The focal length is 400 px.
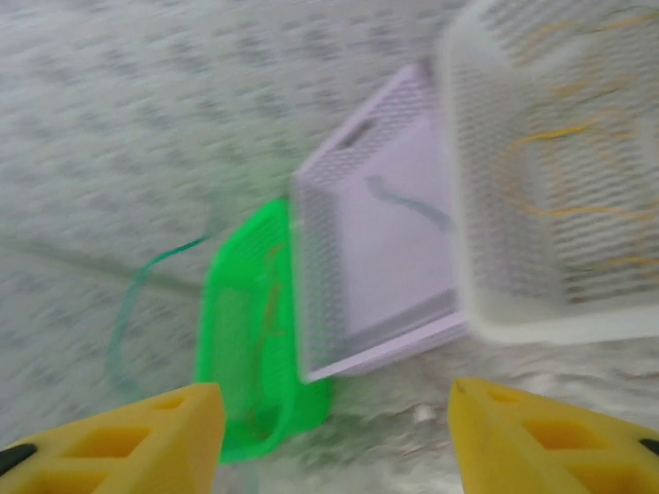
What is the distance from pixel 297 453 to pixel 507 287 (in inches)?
15.88

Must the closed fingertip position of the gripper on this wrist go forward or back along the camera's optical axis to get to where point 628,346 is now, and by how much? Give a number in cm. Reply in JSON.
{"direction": "forward", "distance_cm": 21.8}

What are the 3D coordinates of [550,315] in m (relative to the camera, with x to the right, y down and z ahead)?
(0.190, 0.059, 0.346)

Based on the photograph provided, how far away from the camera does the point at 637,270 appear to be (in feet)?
1.05

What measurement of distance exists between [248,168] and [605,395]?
586 millimetres

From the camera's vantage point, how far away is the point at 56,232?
30.72 inches

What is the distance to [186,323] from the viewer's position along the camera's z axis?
3.123 feet

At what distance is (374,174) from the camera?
2.034 feet

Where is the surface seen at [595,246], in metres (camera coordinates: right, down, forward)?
(0.232, -0.001, 0.349)

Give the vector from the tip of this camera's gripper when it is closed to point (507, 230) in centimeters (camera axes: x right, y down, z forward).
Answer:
(15.8, -5.1, 26.9)

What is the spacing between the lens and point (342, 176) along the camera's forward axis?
2.143 feet

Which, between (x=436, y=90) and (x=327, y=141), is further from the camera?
(x=327, y=141)

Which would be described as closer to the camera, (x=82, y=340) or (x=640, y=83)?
(x=640, y=83)

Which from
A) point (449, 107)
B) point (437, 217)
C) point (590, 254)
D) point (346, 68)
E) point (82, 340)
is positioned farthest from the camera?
point (82, 340)

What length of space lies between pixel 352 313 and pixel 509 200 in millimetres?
268

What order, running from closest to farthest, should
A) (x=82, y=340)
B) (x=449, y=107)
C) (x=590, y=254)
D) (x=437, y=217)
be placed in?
(x=590, y=254)
(x=449, y=107)
(x=437, y=217)
(x=82, y=340)

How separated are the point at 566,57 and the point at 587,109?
0.08 m

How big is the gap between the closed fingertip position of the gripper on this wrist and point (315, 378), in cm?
38.9

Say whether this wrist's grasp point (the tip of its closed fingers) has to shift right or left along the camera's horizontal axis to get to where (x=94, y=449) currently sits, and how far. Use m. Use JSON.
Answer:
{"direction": "left", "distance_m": 0.042}

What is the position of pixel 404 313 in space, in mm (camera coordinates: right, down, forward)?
(90, 81, 494)

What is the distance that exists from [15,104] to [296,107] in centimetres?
39.0

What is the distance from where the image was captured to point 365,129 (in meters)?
0.58

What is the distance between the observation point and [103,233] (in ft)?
2.62

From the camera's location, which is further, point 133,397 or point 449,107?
point 133,397

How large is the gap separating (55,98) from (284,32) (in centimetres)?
33.4

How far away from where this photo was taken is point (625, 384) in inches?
12.03

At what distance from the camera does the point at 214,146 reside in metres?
0.65
